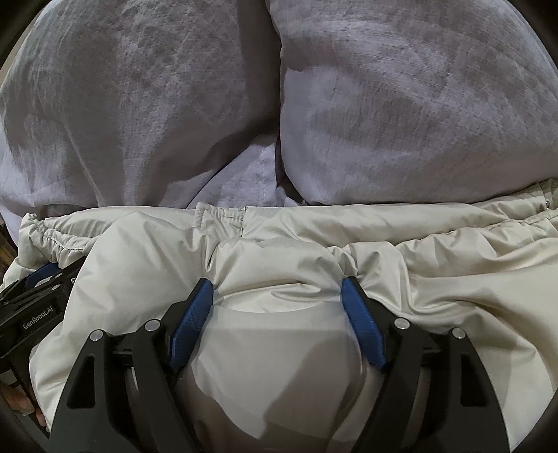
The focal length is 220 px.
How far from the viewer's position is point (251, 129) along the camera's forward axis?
19.6cm

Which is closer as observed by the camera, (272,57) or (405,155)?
(405,155)

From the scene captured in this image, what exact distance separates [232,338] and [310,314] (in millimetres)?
41

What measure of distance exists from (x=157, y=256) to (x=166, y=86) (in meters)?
0.14

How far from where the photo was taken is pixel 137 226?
0.405ft

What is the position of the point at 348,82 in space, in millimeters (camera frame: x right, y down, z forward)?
(46, -97, 115)

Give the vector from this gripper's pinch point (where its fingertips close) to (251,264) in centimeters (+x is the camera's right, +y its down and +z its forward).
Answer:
(-1.6, -1.7, -1.5)

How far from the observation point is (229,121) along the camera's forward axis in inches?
7.07

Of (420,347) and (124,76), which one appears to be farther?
(124,76)

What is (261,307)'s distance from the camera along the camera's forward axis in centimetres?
10.6

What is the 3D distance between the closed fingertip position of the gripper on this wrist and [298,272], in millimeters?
25

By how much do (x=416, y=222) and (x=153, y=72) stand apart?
0.23 meters

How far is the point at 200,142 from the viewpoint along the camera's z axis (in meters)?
0.18

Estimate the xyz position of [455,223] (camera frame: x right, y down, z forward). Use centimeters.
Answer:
(13.2, -0.4, 12.3)

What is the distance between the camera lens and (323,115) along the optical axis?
146mm

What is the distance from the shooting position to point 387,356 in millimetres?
61

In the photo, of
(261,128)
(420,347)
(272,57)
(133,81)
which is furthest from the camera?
(261,128)

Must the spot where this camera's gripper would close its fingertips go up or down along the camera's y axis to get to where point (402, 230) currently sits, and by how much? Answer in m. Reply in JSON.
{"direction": "up", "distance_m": 0.035}

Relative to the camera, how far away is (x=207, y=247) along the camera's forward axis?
13.0 centimetres

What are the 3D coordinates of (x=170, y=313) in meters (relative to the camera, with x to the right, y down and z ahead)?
(-0.048, 0.038, 0.081)

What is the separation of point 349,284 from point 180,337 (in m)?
0.08

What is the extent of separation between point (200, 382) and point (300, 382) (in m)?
0.04

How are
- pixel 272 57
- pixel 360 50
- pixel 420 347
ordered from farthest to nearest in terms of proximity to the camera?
pixel 272 57 > pixel 360 50 > pixel 420 347

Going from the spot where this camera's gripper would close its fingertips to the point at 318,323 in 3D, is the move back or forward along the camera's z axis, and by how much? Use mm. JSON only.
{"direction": "back", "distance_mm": 31}

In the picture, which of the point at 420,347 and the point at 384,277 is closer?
the point at 420,347

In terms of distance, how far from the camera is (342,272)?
4.52 inches
